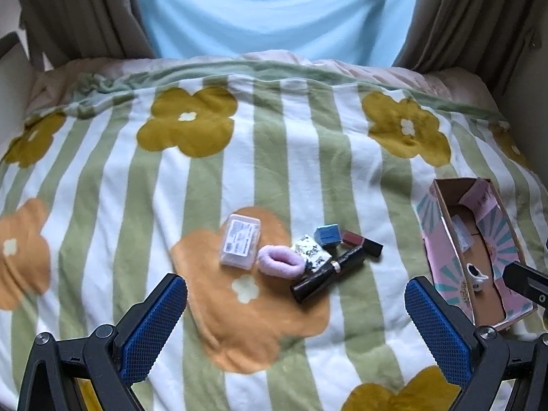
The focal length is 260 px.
Prompt: If the cardboard box at pixel (466, 225) were shoved to the right across the picture, would it head toward the middle or the edge?
Response: the edge

Prompt: Of the right or left border of the picture, which does the cardboard box at pixel (466, 225) sit nearer to?
Response: right

